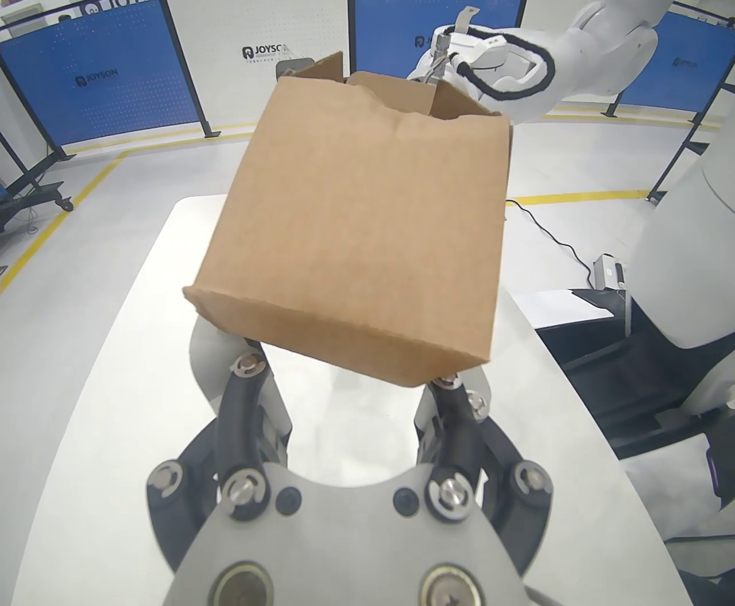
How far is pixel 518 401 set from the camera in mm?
317

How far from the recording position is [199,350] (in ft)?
0.296

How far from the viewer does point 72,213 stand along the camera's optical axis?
1.836 m

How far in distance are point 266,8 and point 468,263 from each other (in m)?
3.166

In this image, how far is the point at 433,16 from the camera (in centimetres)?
216.6

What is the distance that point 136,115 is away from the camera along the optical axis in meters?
2.456

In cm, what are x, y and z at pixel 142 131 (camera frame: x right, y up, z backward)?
(-208.3, 176.4, -257.8)

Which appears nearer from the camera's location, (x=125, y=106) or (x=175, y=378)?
(x=175, y=378)

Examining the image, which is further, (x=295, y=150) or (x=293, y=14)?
(x=293, y=14)

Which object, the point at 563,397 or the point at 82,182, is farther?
the point at 82,182

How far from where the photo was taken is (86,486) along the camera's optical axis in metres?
0.251

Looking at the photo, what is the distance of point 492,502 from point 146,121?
3.697 meters

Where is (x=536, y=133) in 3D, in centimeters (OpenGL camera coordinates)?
(178.7, 169.0, -252.4)

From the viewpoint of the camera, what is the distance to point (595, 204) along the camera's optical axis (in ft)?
5.698

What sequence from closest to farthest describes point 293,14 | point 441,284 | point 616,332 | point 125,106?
point 441,284
point 616,332
point 293,14
point 125,106

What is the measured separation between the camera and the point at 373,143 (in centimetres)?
8.0

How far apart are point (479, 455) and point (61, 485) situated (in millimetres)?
402

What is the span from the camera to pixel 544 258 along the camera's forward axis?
1.414m

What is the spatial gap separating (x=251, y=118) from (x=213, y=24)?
75.4cm

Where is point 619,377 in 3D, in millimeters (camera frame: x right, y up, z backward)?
(615, -157, -593)

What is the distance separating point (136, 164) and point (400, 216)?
320.1 cm

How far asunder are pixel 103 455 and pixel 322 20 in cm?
314.9

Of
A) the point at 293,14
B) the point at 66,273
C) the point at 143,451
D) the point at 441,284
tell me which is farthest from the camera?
the point at 293,14
